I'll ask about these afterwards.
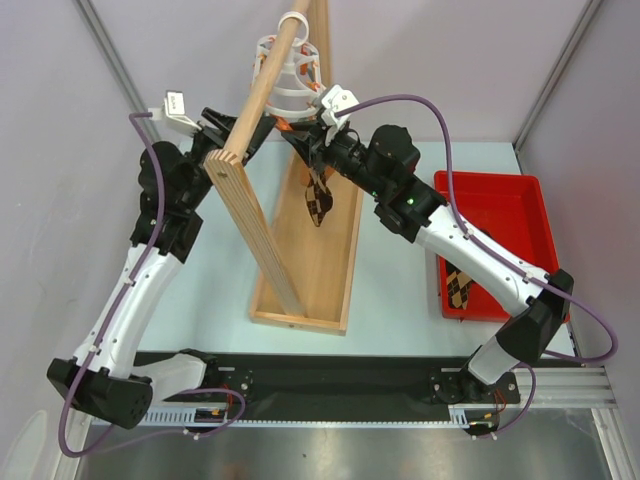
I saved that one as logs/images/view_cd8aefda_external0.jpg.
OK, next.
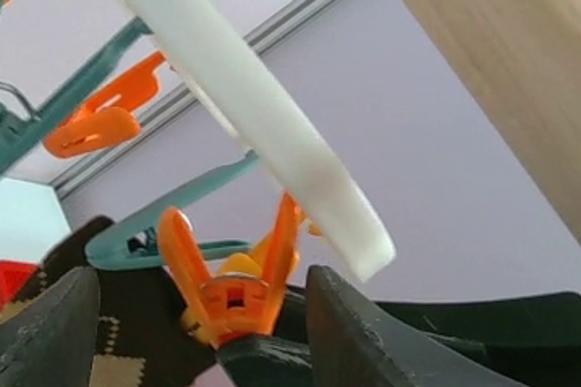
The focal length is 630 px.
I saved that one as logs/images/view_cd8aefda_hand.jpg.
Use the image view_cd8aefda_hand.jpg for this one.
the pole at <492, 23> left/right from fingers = right: 5.5 cm
